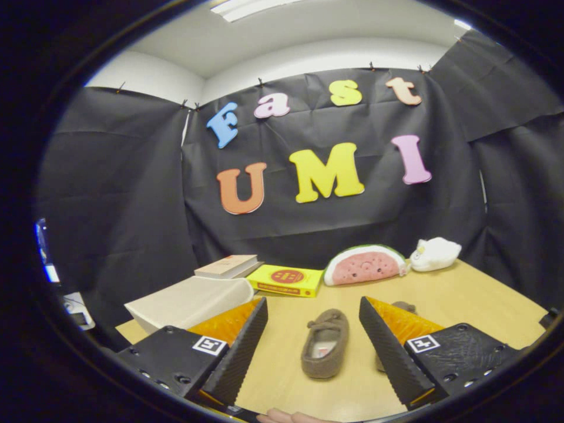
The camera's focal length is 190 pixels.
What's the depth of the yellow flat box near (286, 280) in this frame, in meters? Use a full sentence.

The photo places the yellow flat box near (286, 280) at a depth of 0.624 m.

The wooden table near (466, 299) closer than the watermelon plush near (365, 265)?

Yes

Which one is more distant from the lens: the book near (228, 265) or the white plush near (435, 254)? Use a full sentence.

Seen from the camera, of the book near (228, 265) and the white plush near (435, 254) the further one is the book.

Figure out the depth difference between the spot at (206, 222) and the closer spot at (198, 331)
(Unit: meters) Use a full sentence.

Relative to the camera, the spot at (206, 222) is deeper than the spot at (198, 331) by 1.056 m.

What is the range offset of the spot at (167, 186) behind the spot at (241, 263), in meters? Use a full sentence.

Seen from the camera, the spot at (167, 186) lies further off than the spot at (241, 263) by about 0.377 m.

